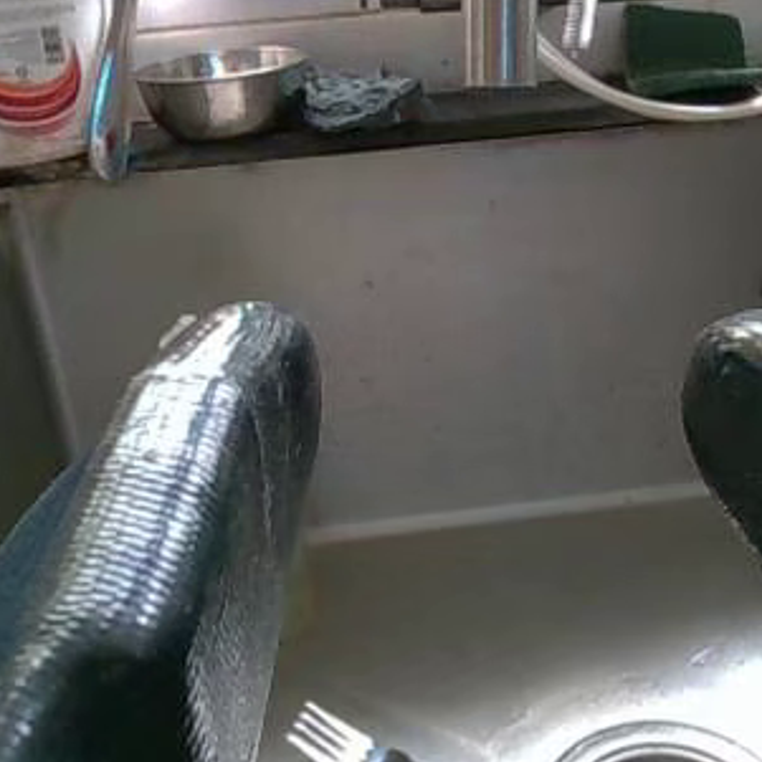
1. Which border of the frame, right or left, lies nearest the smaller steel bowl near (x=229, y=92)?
left
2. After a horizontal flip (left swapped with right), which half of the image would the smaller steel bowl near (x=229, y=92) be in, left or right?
right
